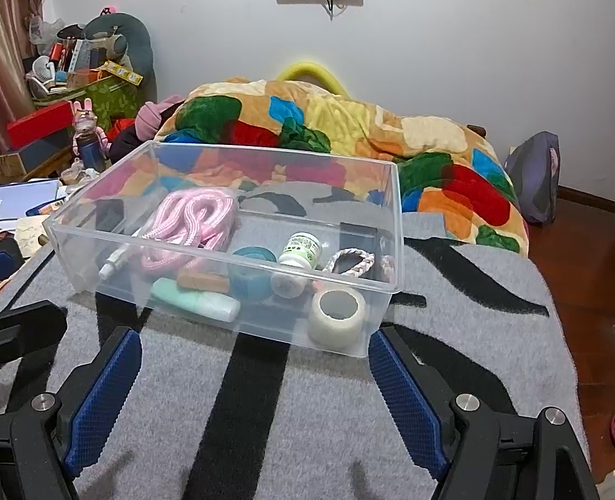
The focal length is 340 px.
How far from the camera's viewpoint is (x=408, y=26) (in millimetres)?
1306

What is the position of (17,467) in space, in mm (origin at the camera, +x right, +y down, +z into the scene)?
(-56, 46, 39)

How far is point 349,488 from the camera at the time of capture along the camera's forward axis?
0.151 meters

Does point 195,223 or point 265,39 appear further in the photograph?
point 265,39

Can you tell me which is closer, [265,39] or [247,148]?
[247,148]

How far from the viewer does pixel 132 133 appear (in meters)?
0.965

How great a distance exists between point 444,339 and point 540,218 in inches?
63.30

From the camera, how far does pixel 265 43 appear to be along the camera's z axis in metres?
1.474

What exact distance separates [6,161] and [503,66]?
2.227 meters

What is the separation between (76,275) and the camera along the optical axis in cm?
22.6

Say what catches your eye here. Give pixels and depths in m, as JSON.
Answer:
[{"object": "grey-and-black blanket", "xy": [259, 429], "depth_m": 0.177}]

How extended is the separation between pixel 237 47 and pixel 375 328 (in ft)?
5.692

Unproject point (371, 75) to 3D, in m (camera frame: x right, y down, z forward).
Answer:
(0.346, -0.859, 1.514)

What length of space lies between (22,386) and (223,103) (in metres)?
0.724

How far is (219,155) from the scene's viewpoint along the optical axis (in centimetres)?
31.3

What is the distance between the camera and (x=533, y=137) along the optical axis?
1382 mm

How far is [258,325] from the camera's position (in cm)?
21.7

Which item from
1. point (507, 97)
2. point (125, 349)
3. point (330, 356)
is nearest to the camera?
point (125, 349)
